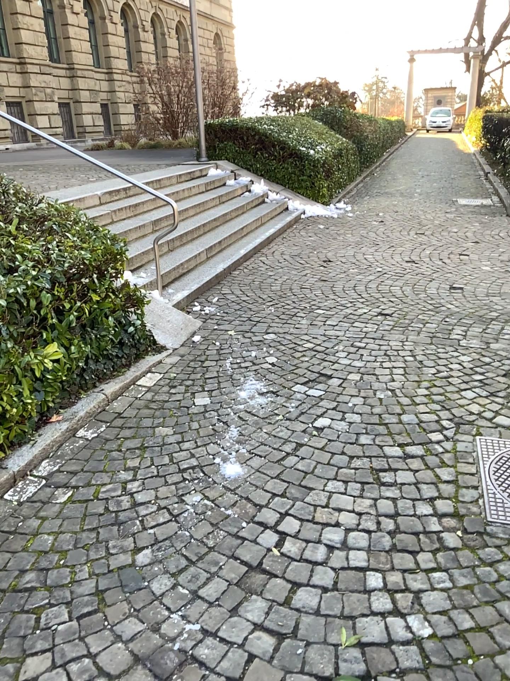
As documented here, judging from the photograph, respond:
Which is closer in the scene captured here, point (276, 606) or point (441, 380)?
point (276, 606)

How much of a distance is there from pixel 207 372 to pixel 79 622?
211 centimetres

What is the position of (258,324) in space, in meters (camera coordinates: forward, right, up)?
(4.77, 0.03, 0.07)

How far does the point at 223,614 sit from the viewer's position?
1956mm

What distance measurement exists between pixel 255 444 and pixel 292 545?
0.80m

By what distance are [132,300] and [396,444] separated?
2.13 meters

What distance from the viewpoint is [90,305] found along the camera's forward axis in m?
3.61

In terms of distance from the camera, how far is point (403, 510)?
244cm

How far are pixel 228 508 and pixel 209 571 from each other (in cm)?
38

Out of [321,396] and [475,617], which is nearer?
[475,617]

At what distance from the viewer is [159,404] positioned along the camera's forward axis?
3.49 m

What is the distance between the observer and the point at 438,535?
2289mm

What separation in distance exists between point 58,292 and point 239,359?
1361 millimetres

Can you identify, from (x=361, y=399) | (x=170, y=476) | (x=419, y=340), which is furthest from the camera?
(x=419, y=340)

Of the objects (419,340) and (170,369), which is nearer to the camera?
(170,369)

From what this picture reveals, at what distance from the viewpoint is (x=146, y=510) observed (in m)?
2.52

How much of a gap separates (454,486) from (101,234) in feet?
9.33

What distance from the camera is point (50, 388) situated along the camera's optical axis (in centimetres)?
320

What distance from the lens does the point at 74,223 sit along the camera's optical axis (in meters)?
3.99

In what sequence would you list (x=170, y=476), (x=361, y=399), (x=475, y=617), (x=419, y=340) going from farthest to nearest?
1. (x=419, y=340)
2. (x=361, y=399)
3. (x=170, y=476)
4. (x=475, y=617)

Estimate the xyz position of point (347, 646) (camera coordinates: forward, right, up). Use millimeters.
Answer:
(1826, 306, -1017)

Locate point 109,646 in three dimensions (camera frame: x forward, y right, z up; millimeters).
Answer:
(1858, -479, -1034)

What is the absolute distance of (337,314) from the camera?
16.1 ft
